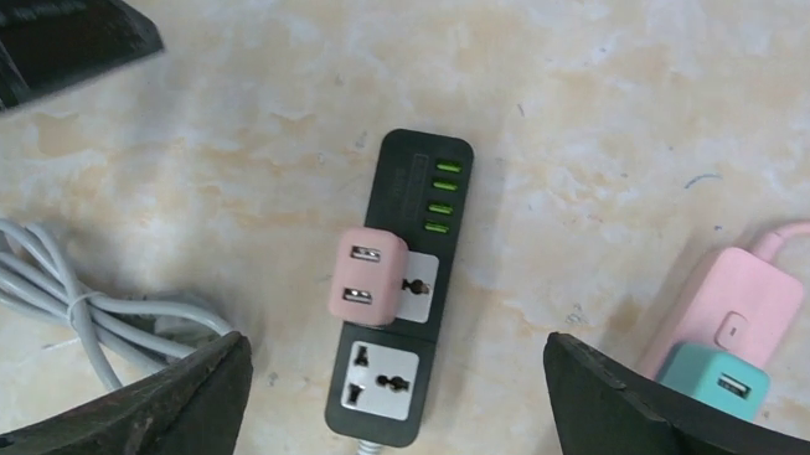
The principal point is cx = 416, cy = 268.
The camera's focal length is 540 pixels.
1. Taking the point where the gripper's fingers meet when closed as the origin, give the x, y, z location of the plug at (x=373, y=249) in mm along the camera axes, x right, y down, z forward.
[-14, -29, 77]
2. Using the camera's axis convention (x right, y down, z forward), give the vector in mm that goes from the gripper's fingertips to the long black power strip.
[8, -72, 122]
